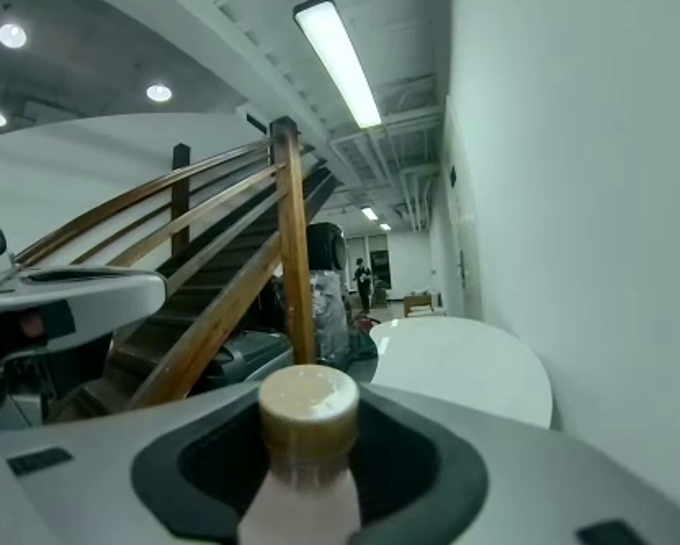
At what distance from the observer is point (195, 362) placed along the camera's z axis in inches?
33.00

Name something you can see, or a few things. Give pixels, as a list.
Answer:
- small bottle (298,501)

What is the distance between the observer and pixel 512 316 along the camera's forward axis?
782mm

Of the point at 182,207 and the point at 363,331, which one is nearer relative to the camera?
the point at 182,207

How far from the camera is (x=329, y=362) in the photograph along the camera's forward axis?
5.818 feet

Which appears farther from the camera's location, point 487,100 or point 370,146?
point 370,146

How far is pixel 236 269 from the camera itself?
117.3cm

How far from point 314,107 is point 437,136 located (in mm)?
991

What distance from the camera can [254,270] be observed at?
1.181 m

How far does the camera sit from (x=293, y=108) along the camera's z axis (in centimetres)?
133.2

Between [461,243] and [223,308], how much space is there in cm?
157.7

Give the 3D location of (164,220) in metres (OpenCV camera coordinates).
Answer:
(-1.386, -0.411, 1.641)

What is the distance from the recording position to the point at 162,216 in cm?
162.8

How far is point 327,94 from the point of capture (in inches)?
55.84

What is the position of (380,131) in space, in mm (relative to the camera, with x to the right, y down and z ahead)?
(313, -1034, 1672)

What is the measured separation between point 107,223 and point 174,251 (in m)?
0.568

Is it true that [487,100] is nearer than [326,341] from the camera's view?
Yes

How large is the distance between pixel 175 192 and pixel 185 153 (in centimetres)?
39.2
